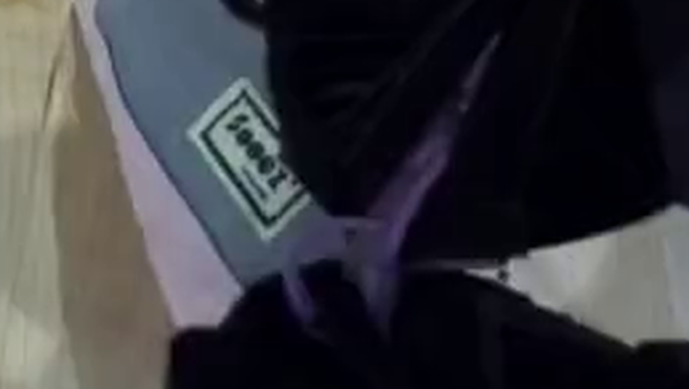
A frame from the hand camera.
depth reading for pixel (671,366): 0.173 meters.
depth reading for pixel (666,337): 0.363 meters.
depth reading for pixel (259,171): 0.202 meters.
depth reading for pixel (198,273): 0.213 meters.
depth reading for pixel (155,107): 0.211 meters.
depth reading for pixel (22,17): 0.345 meters.
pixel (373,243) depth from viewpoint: 0.203 meters.
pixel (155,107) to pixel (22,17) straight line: 0.161 meters.
